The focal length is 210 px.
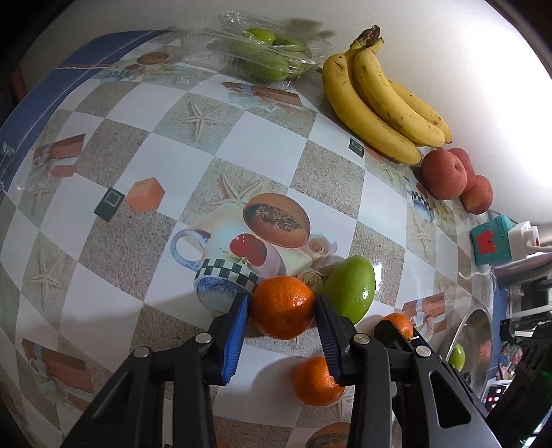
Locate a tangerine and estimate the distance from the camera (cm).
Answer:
(282, 306), 10.9 cm

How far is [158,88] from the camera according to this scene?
153mm

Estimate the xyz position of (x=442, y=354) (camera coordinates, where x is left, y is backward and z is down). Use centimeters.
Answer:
(-19.7, -17.2, 13.5)

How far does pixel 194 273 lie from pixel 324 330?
0.091m

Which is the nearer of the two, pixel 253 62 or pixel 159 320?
pixel 159 320

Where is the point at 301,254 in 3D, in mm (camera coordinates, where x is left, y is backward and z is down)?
(-17, -159, 9)

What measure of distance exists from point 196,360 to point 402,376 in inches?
3.09

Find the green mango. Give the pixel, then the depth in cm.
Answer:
[350,287], 12.9 cm

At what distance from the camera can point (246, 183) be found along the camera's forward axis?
0.159 metres

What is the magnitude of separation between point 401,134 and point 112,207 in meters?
0.305

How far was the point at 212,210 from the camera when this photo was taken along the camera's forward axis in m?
0.147

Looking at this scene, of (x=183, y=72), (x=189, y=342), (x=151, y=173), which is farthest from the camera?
(x=183, y=72)

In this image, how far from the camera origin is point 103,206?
0.120 m

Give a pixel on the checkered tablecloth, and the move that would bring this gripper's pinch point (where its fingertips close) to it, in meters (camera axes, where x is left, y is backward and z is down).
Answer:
(137, 214), offset (0.103, 0.002, -0.056)

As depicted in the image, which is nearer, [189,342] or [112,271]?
[189,342]

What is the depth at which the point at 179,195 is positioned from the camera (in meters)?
0.141

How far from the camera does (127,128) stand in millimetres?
135

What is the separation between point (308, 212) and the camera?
16.9 cm

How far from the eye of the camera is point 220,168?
0.510 ft

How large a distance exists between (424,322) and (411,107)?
0.269 meters
